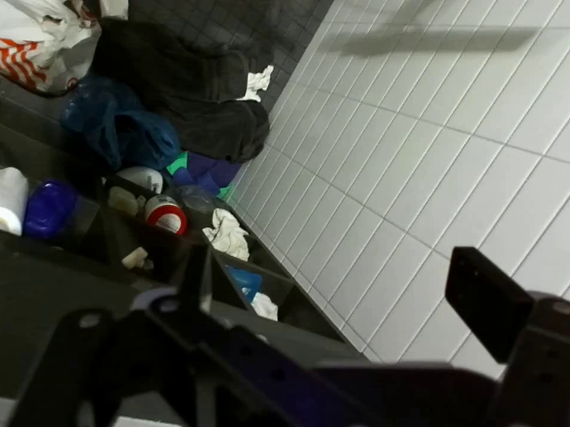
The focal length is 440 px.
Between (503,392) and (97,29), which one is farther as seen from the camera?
(97,29)

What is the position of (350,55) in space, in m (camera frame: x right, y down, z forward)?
(0.200, -0.494, 1.377)

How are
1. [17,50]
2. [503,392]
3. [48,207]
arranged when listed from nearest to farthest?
[503,392] < [48,207] < [17,50]

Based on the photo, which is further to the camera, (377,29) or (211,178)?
(211,178)

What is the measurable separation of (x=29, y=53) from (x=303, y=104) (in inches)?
32.59

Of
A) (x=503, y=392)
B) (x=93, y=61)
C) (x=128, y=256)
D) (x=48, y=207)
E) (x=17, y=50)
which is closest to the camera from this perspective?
(x=503, y=392)

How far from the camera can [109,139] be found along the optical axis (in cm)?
106.6

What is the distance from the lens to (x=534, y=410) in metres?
0.08

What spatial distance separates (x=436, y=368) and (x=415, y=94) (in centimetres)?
107.3

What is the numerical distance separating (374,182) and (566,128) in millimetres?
394

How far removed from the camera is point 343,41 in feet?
4.71

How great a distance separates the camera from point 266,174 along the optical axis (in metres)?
1.49

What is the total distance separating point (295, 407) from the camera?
73 millimetres

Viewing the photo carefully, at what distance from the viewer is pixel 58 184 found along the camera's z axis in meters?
0.76

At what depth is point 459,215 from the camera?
2.808ft

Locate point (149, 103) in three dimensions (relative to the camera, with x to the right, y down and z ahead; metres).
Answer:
(-0.437, -0.355, 1.370)

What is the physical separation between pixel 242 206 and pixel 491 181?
867 millimetres

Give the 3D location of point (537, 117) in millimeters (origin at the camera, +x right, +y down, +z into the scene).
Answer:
(447, -171, 817)

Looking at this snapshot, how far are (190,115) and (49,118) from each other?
0.43 meters

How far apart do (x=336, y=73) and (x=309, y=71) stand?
0.17 meters

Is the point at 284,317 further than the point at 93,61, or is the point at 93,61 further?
the point at 93,61

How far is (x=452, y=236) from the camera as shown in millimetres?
852

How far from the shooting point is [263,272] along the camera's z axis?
105.2cm
